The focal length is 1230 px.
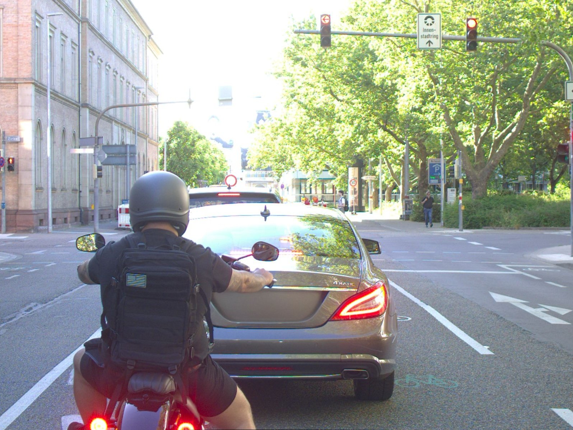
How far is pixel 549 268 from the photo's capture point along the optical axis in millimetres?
26532

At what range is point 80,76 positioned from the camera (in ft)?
188

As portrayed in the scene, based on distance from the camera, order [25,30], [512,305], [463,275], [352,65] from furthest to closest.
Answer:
[352,65]
[25,30]
[463,275]
[512,305]

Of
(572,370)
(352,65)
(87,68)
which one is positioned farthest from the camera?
(352,65)

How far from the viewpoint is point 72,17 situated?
181ft

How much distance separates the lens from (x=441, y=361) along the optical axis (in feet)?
37.3

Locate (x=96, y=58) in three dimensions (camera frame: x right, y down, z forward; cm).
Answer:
(-938, -771, 6060)

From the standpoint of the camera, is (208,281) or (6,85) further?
(6,85)

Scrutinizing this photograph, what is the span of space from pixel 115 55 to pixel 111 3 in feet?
9.62

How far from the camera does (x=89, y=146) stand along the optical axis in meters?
60.2

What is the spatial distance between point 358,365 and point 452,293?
1156 cm

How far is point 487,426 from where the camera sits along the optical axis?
324 inches

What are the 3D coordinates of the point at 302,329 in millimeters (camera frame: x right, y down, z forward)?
(102, 739, 7942)

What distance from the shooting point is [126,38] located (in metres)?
72.8

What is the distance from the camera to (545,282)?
72.8ft

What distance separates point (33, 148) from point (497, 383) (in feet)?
131

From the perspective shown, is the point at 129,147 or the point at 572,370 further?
the point at 129,147

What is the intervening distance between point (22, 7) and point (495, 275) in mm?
29698

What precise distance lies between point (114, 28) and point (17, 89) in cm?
1978

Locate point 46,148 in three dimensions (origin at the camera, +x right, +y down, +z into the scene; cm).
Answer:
(-954, -260, 4855)

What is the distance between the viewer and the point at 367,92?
70.3 meters

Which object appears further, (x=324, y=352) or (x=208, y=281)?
(x=324, y=352)

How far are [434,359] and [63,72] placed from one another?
146 ft
